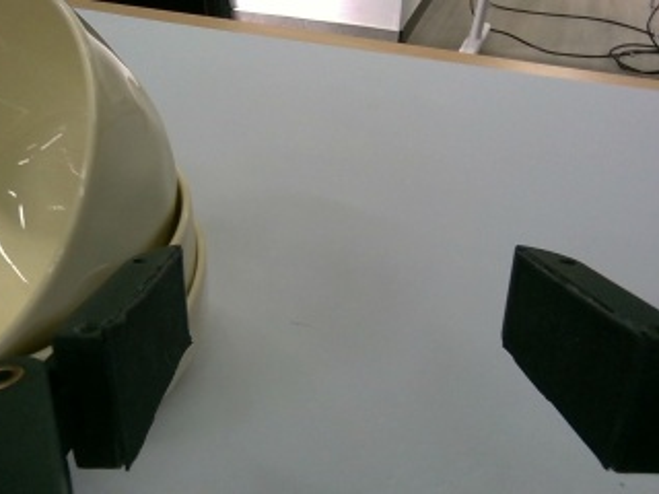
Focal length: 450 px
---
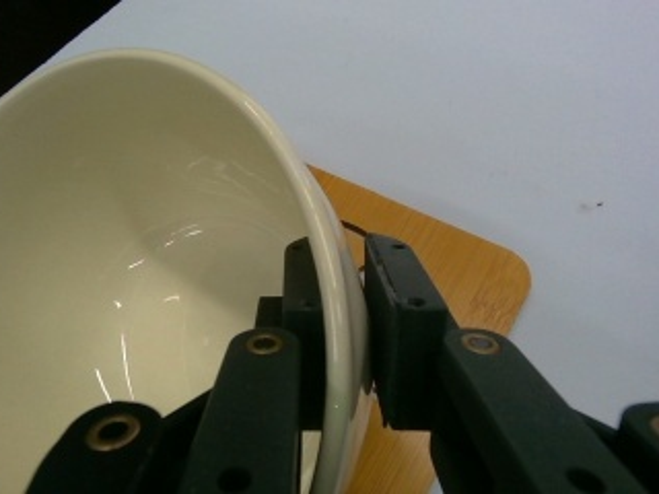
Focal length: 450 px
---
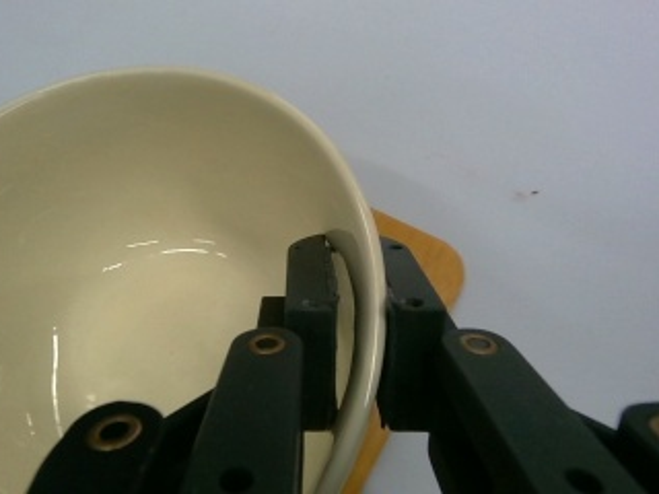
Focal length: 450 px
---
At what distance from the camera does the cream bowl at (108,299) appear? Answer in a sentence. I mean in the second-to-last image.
It's roughly 17.6 centimeters from the lens.
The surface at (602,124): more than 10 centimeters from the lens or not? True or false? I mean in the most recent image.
true
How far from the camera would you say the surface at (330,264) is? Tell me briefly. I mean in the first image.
Approximately 25.5 centimeters.
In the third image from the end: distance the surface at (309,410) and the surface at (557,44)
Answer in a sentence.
It comes to 207.4 centimeters.
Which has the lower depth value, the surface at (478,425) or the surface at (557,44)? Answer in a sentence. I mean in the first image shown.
Pretty sure it's the surface at (478,425).
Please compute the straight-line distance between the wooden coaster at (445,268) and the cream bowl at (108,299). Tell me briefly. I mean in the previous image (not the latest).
About 13.5 centimeters, straight-line.
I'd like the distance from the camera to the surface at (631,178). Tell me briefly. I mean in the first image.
30.2 centimeters.
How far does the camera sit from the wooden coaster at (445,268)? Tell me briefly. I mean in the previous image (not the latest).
About 17.3 centimeters from the camera.
